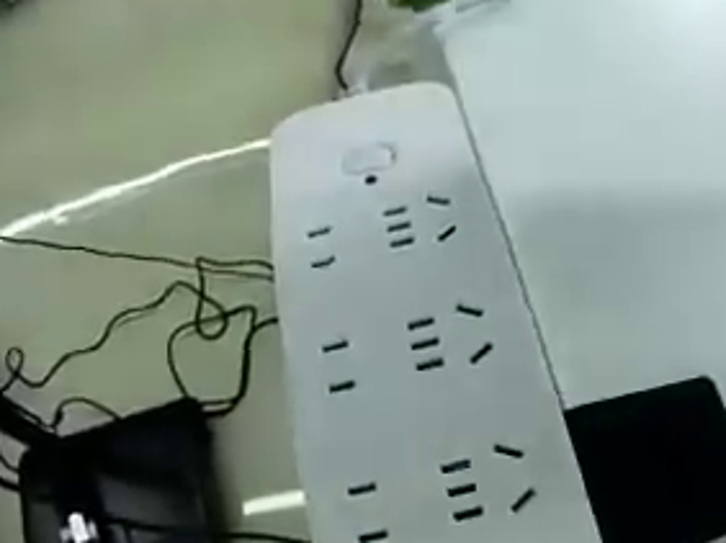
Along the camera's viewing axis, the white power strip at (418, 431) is fourteen centimetres out.
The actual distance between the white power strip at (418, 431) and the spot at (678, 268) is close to eleven centimetres.
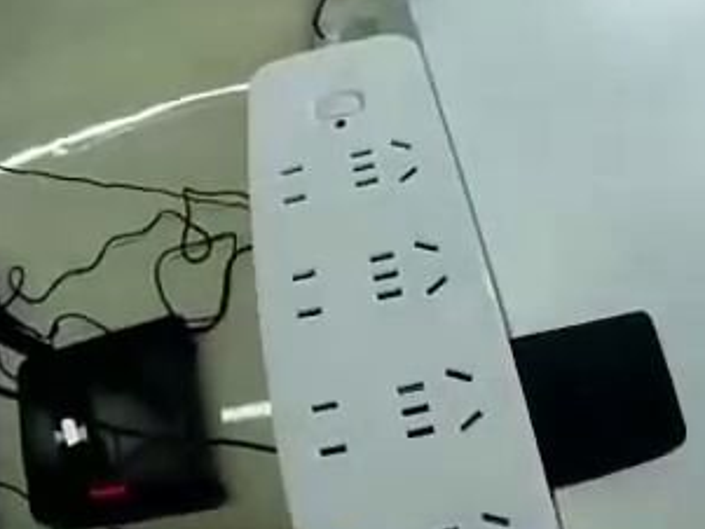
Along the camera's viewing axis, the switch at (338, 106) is nineteen centimetres out.
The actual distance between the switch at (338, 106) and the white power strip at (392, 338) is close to nine centimetres.
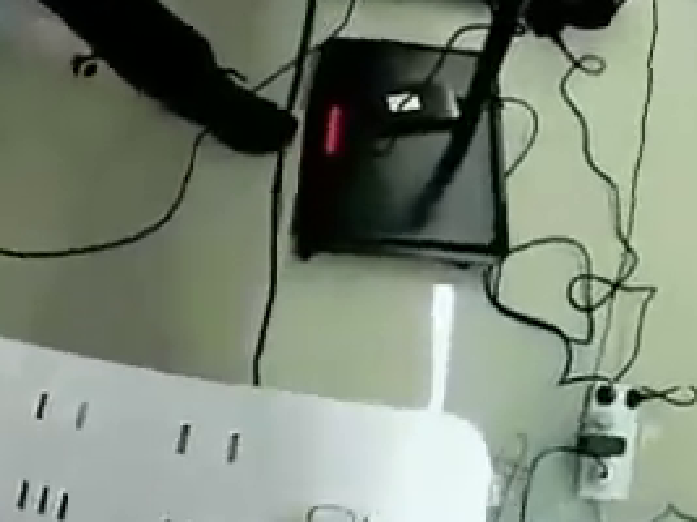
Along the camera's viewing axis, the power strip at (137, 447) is thirteen centimetres out.
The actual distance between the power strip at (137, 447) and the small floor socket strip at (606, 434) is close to eighty-eight centimetres.
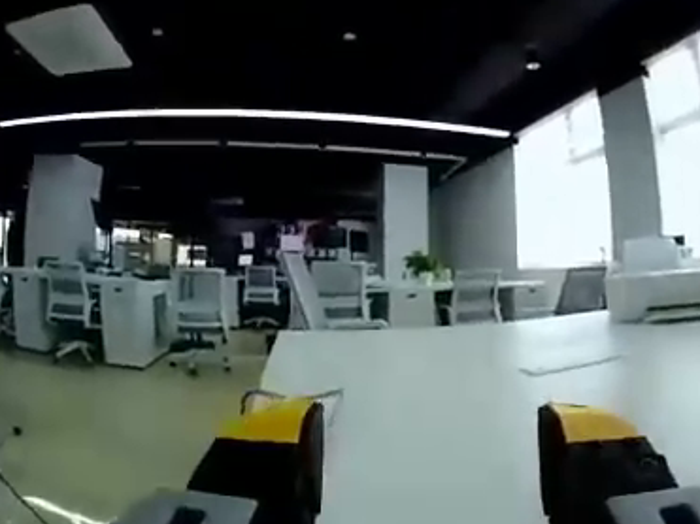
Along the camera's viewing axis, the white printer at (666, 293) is ninety-three centimetres out.
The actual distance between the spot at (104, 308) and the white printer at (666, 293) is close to three hundred seventy-six centimetres.
